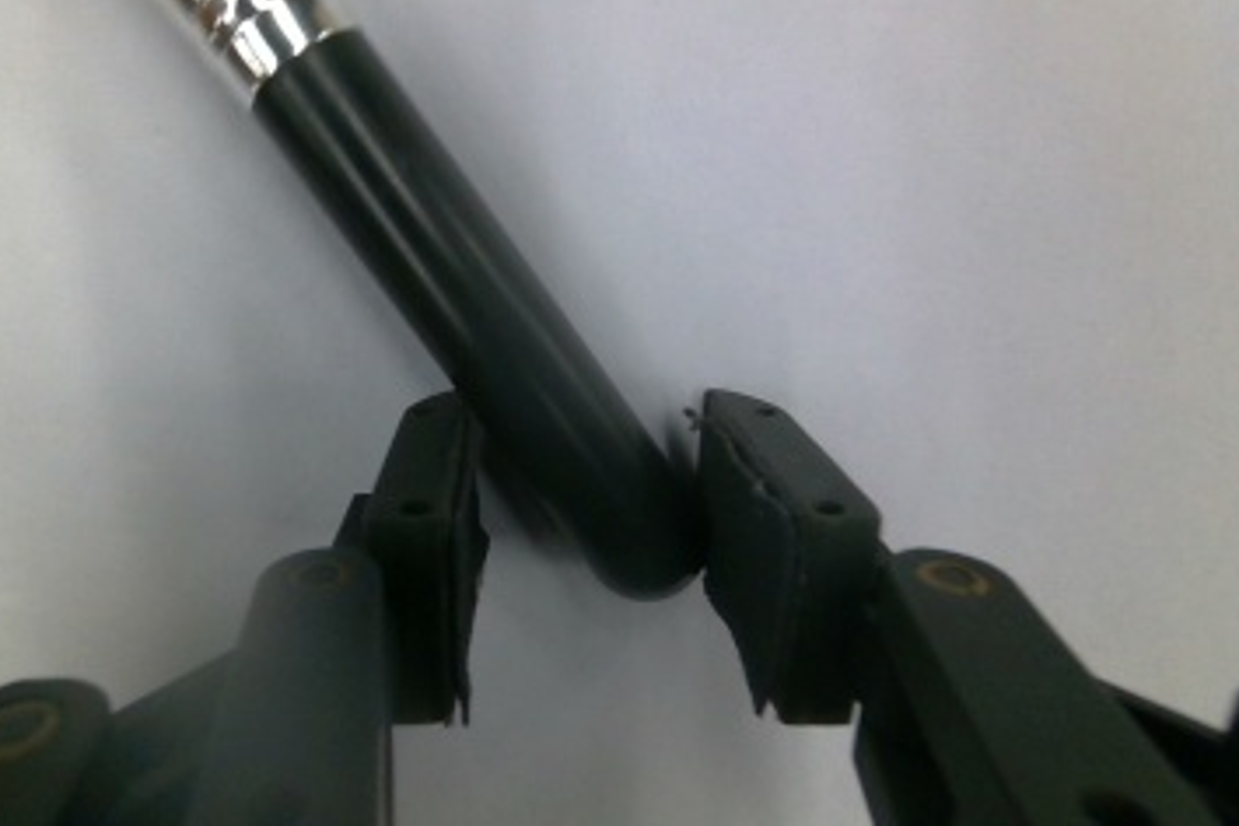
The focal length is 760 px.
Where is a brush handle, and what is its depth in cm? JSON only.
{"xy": [481, 302], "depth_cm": 8.2}
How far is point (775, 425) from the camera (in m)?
0.083
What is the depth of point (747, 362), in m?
0.105
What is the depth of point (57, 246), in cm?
10.5
